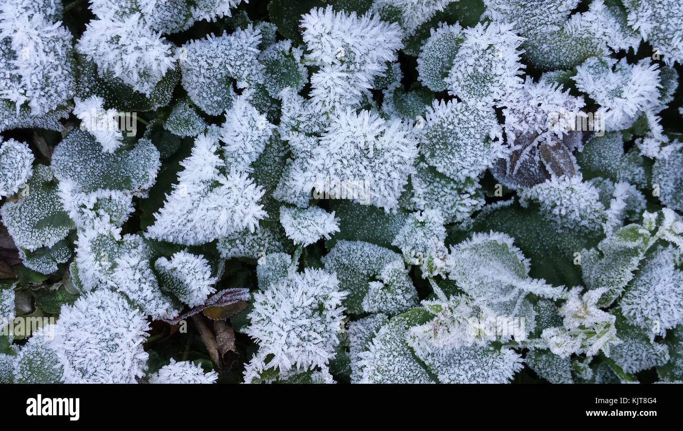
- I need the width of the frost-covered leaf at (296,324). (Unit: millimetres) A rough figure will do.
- 38 mm
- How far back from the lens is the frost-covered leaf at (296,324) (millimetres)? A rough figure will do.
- 268 mm
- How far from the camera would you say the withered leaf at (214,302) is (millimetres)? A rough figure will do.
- 279 mm
